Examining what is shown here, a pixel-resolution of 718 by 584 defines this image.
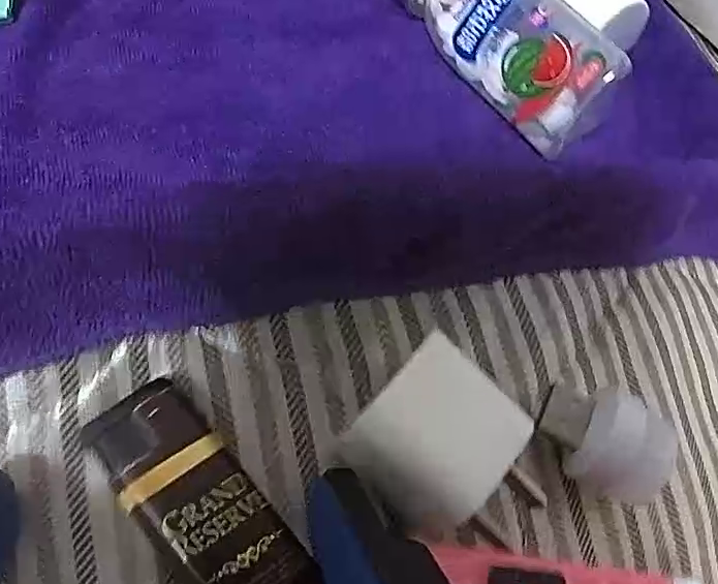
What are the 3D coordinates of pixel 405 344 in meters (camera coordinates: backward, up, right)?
(-0.147, -0.012, 0.011)

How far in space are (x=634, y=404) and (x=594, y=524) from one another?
0.03 meters

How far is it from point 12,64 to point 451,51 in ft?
0.43

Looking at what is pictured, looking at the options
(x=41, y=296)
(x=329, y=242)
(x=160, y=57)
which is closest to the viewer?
(x=41, y=296)

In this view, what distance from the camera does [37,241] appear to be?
9.5 centimetres

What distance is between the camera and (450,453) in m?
0.11

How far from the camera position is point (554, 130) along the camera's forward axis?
0.18 meters

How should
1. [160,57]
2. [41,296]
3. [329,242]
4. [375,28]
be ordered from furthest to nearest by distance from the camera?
[375,28]
[160,57]
[329,242]
[41,296]

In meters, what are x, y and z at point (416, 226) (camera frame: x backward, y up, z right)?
(-0.129, 0.013, 0.012)

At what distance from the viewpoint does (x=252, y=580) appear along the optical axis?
0.342ft

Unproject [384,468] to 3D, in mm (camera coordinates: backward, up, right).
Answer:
(-114, -32, 6)

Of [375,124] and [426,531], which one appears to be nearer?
[426,531]

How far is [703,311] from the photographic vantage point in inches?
7.27

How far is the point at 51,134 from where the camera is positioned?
0.14 m

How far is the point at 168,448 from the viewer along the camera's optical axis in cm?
11.1

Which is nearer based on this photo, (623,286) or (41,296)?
(41,296)

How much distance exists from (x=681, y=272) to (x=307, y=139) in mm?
128

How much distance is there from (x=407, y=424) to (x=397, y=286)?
0.04 m

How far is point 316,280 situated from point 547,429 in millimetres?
62

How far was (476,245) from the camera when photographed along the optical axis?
143 millimetres

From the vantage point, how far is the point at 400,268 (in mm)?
141

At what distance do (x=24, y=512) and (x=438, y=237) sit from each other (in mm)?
102

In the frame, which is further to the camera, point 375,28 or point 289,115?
point 375,28
